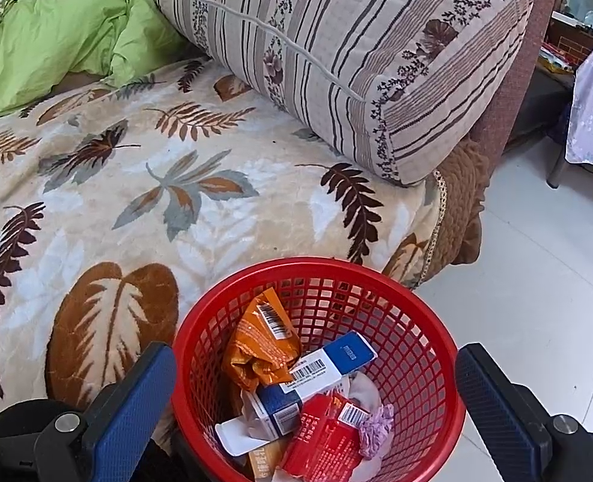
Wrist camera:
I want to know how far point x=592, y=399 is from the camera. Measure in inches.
25.2

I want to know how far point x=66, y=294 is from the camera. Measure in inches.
10.4

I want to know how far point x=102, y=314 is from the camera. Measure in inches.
10.3

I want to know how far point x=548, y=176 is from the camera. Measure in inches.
57.4

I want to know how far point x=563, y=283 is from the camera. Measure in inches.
37.5

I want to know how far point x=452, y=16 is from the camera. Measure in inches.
11.2

